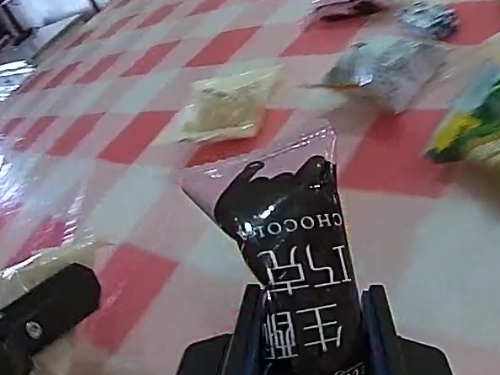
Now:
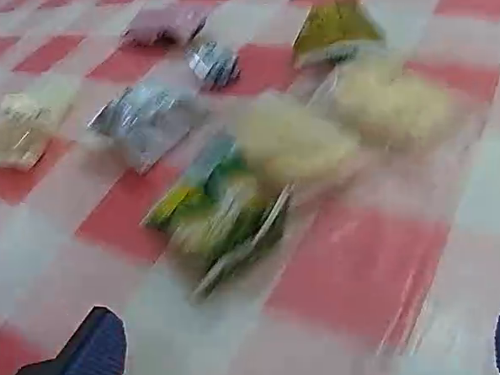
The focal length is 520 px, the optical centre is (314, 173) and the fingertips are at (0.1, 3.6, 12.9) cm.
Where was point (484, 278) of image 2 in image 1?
out of view
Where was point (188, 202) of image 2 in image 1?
[468, 130]
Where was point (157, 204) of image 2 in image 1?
[433, 137]
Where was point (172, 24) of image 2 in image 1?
out of view
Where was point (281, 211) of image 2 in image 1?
out of view
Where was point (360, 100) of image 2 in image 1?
out of view
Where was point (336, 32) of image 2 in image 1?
out of view
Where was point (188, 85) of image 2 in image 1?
[413, 38]
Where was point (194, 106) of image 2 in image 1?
[434, 51]
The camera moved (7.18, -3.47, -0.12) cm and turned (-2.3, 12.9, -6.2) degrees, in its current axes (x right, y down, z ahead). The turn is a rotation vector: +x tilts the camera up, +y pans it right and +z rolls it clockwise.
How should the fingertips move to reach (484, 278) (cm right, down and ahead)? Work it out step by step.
In image 1: out of view, so can't triangulate
Estimated depth ≈ 17.7 cm
Right of the camera ≈ 6.1 cm
Down from the camera ≈ 3.8 cm
Offset = (right, down, depth) − fingertips = (6.1, 3.8, 17.7) − (0.1, 3.6, 12.9) = (6.0, 0.2, 4.8) cm
Would the fingertips close on that exact spot? no
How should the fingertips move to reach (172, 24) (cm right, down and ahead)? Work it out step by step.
In image 1: out of view, so can't triangulate
Estimated depth ≈ 33.6 cm
Right of the camera ≈ -9.8 cm
Down from the camera ≈ -10.2 cm
Offset = (right, down, depth) − fingertips = (-9.8, -10.2, 33.6) − (0.1, 3.6, 12.9) = (-9.9, -13.8, 20.7) cm
Would the fingertips close on that exact spot? no
